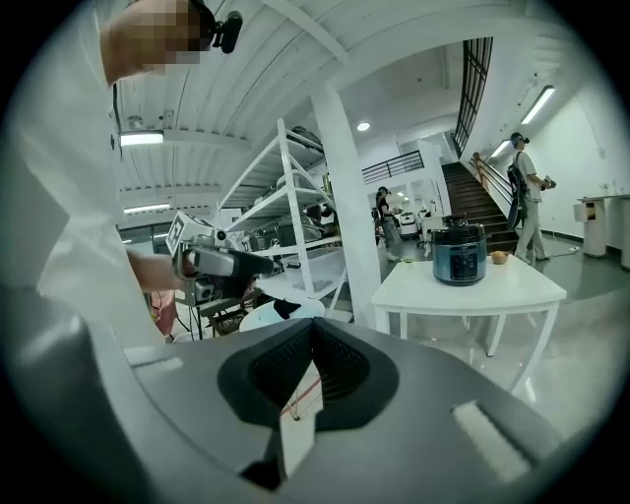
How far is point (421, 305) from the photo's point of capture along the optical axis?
0.473 meters

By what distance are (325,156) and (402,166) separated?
629.9cm

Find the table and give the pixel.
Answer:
(482, 287)

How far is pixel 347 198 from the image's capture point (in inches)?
47.69

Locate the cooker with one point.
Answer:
[459, 254]

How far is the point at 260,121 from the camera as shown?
1.753 m

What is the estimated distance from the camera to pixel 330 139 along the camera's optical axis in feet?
3.911

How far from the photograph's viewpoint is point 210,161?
235.7 cm

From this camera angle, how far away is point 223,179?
10.713ft

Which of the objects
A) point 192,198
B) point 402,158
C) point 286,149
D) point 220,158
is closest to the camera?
point 286,149

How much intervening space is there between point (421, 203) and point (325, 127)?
247.71 inches

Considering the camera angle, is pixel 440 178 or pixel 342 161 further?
pixel 440 178

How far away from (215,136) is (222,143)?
0.168 m

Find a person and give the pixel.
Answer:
(527, 202)

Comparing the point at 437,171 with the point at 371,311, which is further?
the point at 437,171

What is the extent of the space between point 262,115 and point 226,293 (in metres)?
2.482

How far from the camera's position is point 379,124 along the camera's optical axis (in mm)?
4905

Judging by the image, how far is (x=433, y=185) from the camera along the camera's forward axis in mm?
2532

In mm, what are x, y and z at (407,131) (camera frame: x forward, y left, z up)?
(5113, -4112, 5239)

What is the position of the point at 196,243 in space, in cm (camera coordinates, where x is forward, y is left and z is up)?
(20.2, 19.3, 0.5)
